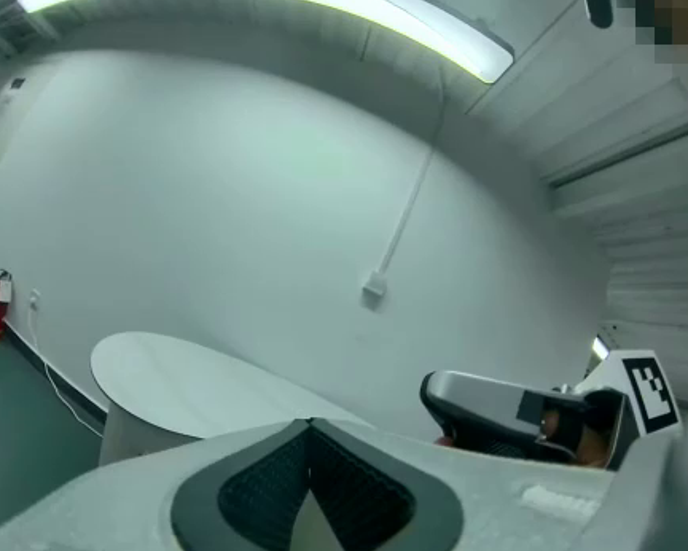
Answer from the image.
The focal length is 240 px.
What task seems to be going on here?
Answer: It isn't clear, though a hand-held or robot-mounted gripper seems to be in use in a mostly bare room.
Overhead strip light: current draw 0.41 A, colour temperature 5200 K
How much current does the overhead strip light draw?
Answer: 0.41 A
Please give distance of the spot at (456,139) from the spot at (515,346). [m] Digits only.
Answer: 1.239
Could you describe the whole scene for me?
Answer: A wide-angle view shows a mostly bare, pale wall with a bright strip light overhead and a white cable or conduit running down to a small box. A white table with a rounded end stands below on the left, near a green floor. Part of a pale device with a dark opening fills the bottom edge, and a grey and black device with a black-and-white square marker is at the right.
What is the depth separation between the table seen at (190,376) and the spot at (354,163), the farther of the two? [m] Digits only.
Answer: 0.516
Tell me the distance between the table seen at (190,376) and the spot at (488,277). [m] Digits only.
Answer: 1.435
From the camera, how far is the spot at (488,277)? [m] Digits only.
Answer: 1.233
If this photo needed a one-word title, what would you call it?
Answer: Workspace
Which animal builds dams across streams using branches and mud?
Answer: Beavers build dams across streams using branches and mud.
